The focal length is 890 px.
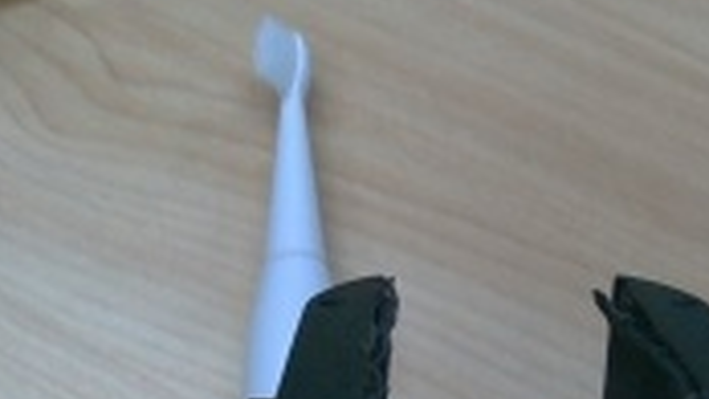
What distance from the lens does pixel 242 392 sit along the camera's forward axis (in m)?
0.21

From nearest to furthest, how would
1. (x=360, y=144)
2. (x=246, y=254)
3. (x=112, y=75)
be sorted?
(x=246, y=254) < (x=360, y=144) < (x=112, y=75)

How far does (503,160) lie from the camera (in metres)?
0.25

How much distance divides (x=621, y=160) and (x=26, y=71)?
0.18m

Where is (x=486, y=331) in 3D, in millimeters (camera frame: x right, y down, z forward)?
(33, 33, 217)

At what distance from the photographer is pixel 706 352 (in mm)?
81

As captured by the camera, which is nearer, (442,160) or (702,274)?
(702,274)

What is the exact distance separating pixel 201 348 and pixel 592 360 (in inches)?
3.77

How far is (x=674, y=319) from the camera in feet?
0.29

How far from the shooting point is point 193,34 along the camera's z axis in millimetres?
286

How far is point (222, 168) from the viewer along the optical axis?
25.2 centimetres

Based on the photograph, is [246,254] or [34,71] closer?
[246,254]

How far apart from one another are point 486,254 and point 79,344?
0.10m

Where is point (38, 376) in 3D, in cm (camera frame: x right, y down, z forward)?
(-7.6, 4.3, 21.7)

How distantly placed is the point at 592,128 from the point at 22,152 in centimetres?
16.2

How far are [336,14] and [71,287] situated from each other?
119 millimetres

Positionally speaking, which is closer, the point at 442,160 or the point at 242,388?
the point at 242,388

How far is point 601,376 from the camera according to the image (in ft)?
0.68

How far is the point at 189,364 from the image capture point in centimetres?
21.6

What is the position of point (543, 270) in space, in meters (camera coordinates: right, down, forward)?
(0.049, 0.019, 0.226)

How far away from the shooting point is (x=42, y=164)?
0.26m

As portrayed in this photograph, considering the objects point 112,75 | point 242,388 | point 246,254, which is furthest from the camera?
point 112,75
